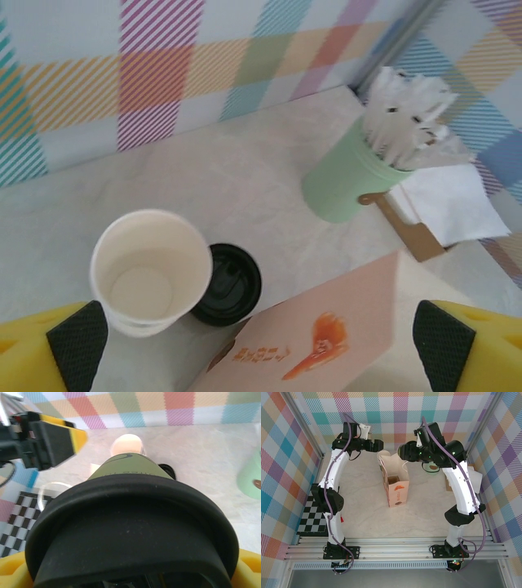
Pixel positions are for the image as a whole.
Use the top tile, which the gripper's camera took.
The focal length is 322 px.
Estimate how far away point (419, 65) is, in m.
0.689
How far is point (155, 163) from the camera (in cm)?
46.2
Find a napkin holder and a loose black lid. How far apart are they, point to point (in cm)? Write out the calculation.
Napkin holder: at (422, 241), depth ≈ 54.4 cm
Loose black lid: at (229, 284), depth ≈ 38.0 cm
Offset across the image ≈ 31.6 cm
Depth offset = 54.4 - 38.0 = 16.4 cm
Straight-line distance = √(offset across the image² + depth offset²) = √(31.6² + 16.4²) = 35.6 cm
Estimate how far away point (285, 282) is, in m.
0.448
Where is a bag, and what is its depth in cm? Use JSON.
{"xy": [318, 335], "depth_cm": 20.7}
